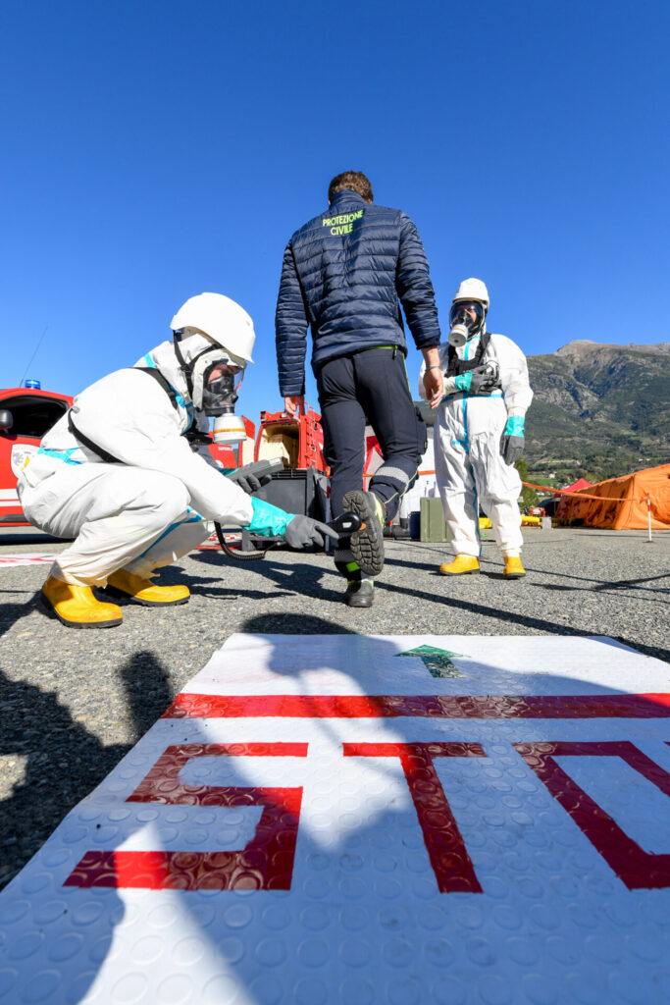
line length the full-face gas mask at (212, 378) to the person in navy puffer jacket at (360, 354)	0.58 m
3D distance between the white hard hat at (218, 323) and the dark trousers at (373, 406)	0.68 m
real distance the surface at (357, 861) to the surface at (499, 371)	2.88 m
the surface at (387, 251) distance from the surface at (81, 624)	1.77 m
